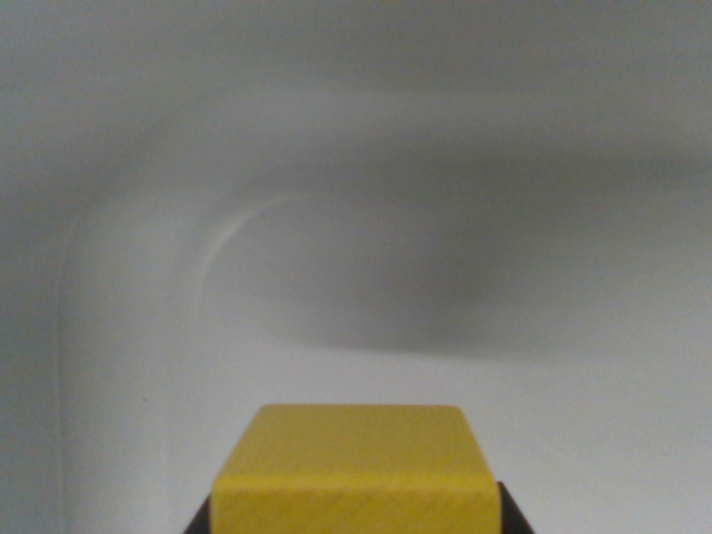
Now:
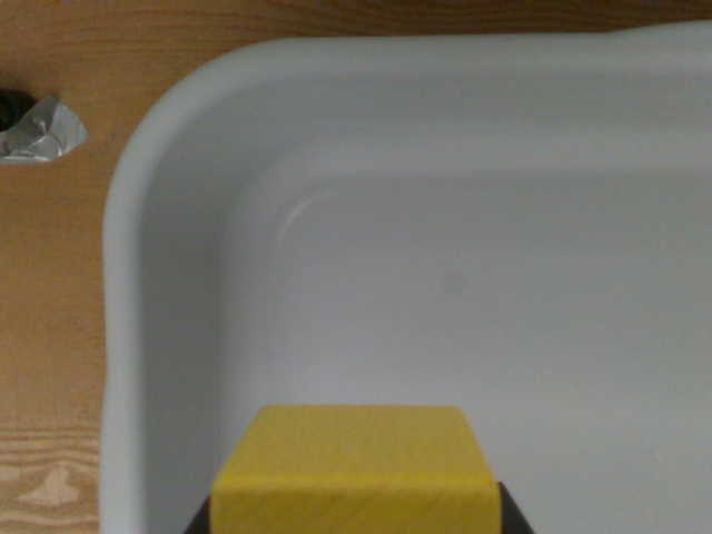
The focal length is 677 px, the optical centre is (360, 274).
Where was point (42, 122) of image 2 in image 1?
out of view
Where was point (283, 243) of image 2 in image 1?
[201, 292]
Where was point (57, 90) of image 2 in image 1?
out of view
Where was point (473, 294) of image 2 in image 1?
[578, 394]
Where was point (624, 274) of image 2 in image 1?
out of view
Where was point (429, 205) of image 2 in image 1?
[492, 217]
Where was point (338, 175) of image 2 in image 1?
[310, 158]
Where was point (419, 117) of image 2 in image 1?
[474, 39]
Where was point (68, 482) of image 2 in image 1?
out of view
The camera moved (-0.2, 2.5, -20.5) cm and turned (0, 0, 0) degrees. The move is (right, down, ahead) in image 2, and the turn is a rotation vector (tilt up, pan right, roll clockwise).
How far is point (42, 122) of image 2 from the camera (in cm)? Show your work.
In image 1: out of view, so can't triangulate
Depth by eye ≈ 43.1 cm
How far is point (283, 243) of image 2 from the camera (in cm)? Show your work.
In image 1: (201, 292)
Lens distortion: small
Without the rotation = (201, 292) rotated by (0, 0, 0) degrees = (201, 292)
Shift in x = 201 - 283 = -82 px
Pixels from centre = 201 - 360 = -159 px
Depth = (focal length · move right - pixels from centre · move ahead) / shift = (677 · (-0.2) - (-159) · (-20.5)) / (-82) = (-135.4 - 3259.5) / (-82) = -3394.9 / (-82) = 41.4 cm
